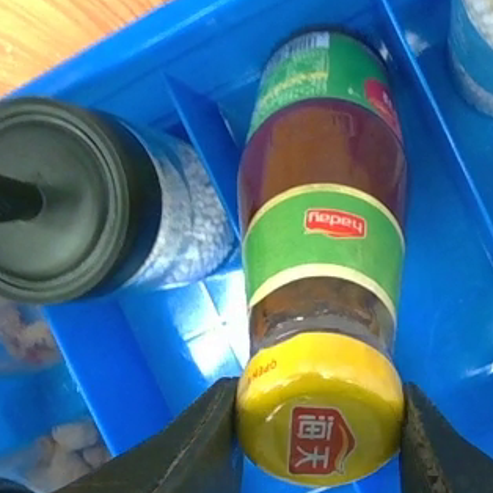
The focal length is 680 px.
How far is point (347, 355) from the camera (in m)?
0.13
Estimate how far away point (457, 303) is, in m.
0.30
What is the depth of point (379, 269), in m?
0.16
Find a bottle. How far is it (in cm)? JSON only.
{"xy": [321, 184], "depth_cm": 17.0}
